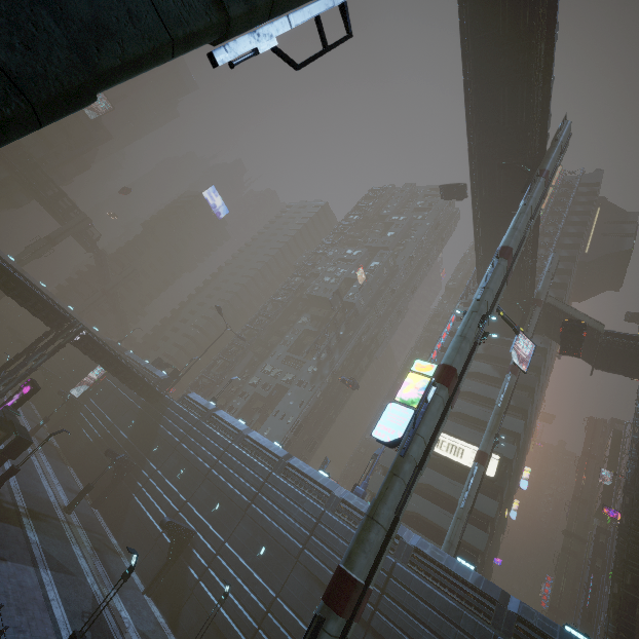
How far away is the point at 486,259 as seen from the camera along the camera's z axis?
1399 inches

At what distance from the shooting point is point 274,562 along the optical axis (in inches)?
942

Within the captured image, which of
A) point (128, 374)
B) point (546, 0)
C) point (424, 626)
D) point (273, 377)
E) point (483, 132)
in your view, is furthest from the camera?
point (273, 377)

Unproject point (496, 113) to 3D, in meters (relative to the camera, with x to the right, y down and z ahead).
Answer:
(13.92, -16.15, 25.56)

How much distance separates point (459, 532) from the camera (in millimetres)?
23427

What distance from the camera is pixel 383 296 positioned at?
62.1 m

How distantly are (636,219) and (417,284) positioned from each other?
36.9m

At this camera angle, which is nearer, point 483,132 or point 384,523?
point 384,523

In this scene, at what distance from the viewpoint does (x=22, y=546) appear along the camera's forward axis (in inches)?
805

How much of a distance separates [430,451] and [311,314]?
51224 millimetres

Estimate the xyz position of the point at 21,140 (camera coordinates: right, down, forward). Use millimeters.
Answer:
(-60659, -36442, 67280)

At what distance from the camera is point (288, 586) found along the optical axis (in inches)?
891

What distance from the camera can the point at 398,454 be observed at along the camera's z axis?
43.2 ft

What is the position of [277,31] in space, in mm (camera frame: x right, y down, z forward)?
(-645, -4490, 5106)

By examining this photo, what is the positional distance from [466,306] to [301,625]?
141ft

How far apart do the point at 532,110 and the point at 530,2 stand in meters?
6.33

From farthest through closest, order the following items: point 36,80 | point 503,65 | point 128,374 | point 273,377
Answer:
point 273,377, point 128,374, point 503,65, point 36,80

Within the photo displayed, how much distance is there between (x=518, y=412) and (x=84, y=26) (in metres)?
43.9

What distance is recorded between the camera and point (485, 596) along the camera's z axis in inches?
748

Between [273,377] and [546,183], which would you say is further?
[273,377]

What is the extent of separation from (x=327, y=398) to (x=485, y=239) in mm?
35560

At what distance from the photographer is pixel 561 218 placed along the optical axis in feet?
178

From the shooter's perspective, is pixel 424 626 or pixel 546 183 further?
pixel 546 183
